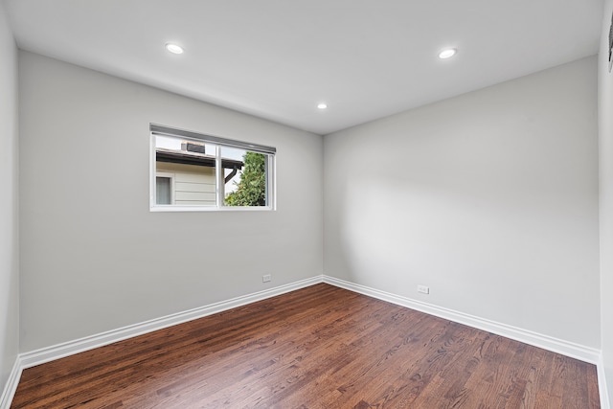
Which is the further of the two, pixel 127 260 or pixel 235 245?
pixel 235 245

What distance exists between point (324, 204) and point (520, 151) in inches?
104

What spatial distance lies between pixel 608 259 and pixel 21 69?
14.3 feet

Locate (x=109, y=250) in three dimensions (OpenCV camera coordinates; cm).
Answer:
(-182, 42, 248)

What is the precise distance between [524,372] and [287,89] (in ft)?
10.5

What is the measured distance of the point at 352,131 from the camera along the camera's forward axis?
13.3 ft

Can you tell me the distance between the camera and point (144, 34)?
75.8 inches

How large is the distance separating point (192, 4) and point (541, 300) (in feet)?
11.8

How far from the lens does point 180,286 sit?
2926 millimetres

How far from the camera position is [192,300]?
3.02m

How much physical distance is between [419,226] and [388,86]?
1.66m

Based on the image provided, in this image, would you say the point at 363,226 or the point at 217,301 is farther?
the point at 363,226

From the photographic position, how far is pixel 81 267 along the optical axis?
2344mm

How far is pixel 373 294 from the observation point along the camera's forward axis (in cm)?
375

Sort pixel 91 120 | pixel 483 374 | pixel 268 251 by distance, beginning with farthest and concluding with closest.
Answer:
pixel 268 251, pixel 91 120, pixel 483 374

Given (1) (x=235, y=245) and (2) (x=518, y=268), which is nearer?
(2) (x=518, y=268)

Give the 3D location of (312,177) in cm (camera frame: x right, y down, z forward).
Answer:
(10, -43, 435)

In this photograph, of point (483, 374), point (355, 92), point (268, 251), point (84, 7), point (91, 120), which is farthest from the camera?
point (268, 251)

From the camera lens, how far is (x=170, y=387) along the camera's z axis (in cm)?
188

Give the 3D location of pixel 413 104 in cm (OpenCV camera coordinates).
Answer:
(128, -119, 322)

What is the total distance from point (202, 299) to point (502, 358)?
296 centimetres

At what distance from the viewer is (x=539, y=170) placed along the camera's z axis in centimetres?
242

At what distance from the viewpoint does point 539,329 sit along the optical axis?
242 centimetres
